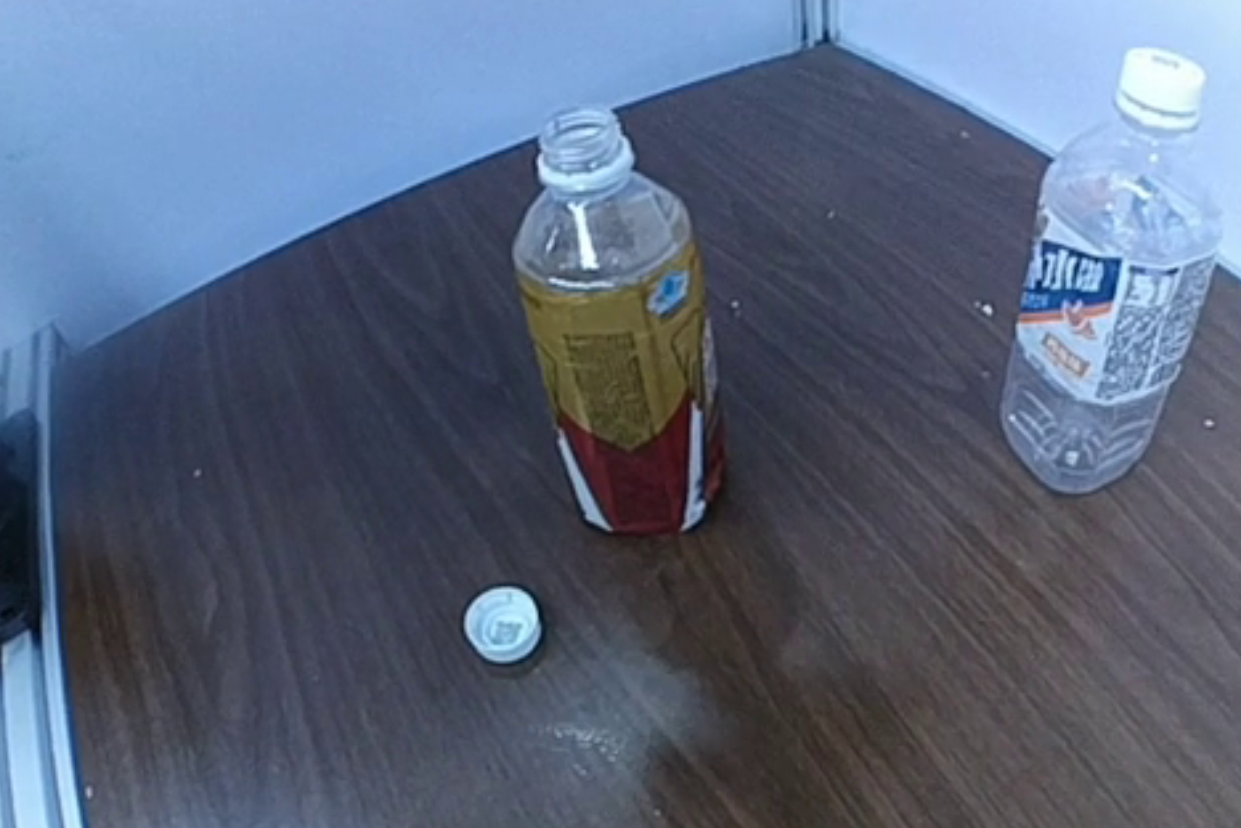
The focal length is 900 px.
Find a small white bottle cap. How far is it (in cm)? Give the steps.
Location: (499, 622)
Endpoints: (503, 587), (503, 662)
Size in the image = 662 - 587 = 75 px
Physical size ≈ 3.2 cm
Depth = focal length · physical size / size in the image = 900 · 3.2 / 75 = 38.4 cm
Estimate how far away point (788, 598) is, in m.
0.369
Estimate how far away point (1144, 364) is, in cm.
31.6
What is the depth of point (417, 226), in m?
0.588
